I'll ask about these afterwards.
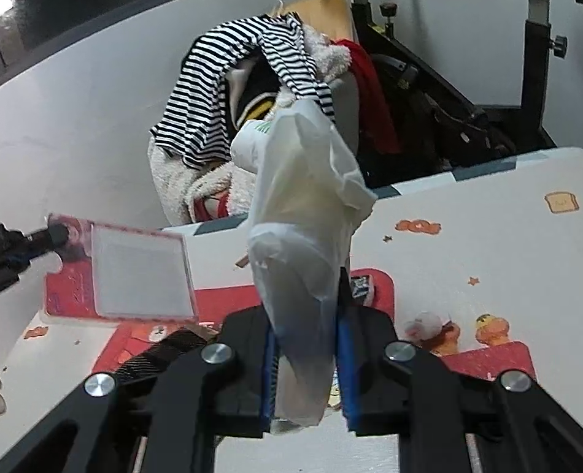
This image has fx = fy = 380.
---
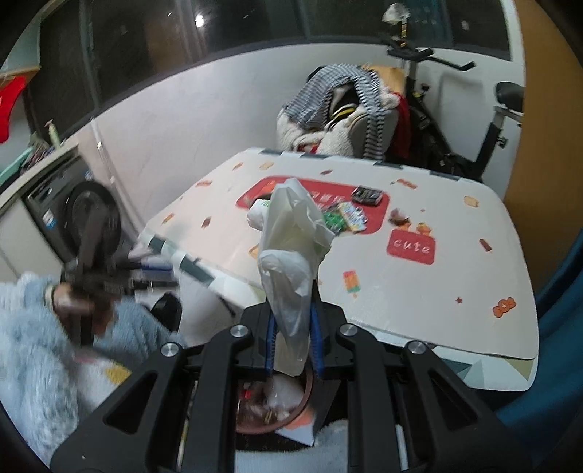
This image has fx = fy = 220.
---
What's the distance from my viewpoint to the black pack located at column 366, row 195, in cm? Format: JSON {"answer_cm": 50.2}
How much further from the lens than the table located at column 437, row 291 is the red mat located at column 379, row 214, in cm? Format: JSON {"answer_cm": 16.8}
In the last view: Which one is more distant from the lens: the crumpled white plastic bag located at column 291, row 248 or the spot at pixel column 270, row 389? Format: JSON {"answer": "spot at pixel column 270, row 389"}
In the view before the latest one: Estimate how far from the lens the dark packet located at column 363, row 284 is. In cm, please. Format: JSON {"answer_cm": 39.1}
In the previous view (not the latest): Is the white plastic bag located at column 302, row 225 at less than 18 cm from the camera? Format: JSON {"answer": true}
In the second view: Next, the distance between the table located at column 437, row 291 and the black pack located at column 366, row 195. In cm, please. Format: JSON {"answer_cm": 28.2}
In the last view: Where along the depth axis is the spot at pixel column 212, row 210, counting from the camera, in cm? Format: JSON {"answer_cm": 59.4}
